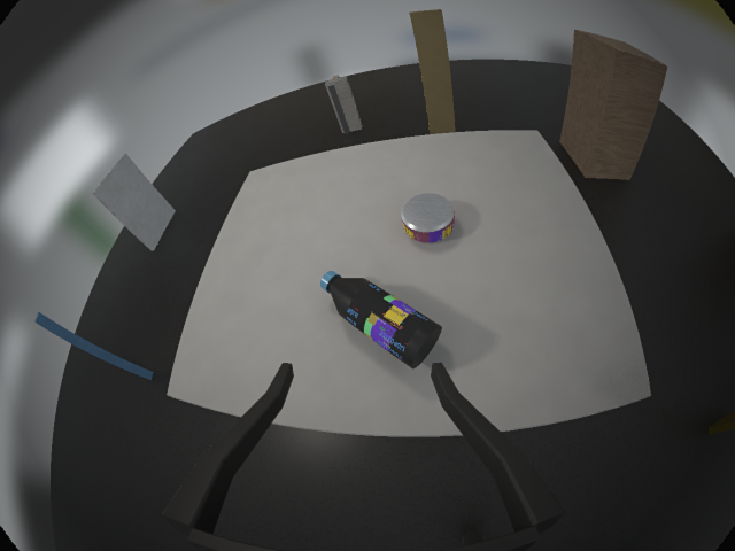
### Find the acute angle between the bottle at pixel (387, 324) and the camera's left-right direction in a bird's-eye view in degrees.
41

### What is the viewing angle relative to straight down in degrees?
35

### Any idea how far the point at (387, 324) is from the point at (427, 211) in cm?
19.9

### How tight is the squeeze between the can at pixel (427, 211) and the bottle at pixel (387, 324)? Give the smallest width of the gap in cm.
10.6

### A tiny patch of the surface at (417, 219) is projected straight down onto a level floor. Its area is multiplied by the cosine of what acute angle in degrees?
1

